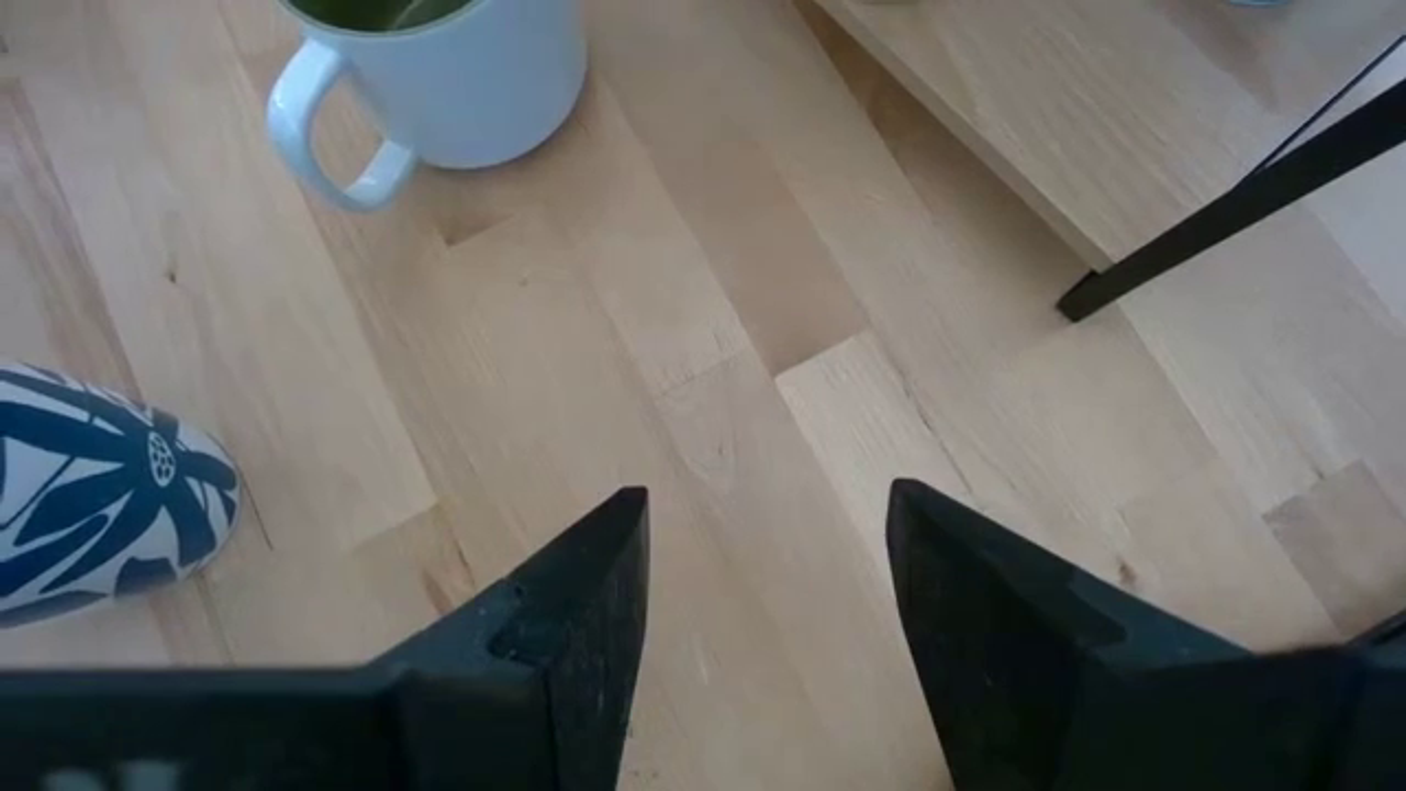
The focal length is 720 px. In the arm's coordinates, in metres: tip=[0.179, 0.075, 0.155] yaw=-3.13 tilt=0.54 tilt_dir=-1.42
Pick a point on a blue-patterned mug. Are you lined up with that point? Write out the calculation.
Blue-patterned mug: pixel (119, 482)
Spot straight below the gripper: (764, 522)
Gap right in the image: about -0.201 m
Gap up in the image: about 0.011 m
Image right, in the arm's axes = (cos(yaw), sin(yaw)) = (cos(-3.13), sin(-3.13)) = (-1.000, -0.012)
Image up, in the arm's axes = (-sin(yaw), cos(yaw)) = (0.012, -1.000)
Move = gap right * image right + gap up * image up = -0.201 * (-1.000, -0.012) + 0.011 * (0.012, -1.000) = (0.201, -0.009) m
Target = tip + move = (0.179, 0.075) + (0.201, -0.009) = (0.380, 0.066) m
Length of the move = sqrt(0.201^2 + (-0.009)^2) = 0.201 m
Lined up (within 0.02 m)? 0.201 >= 0.02, so no
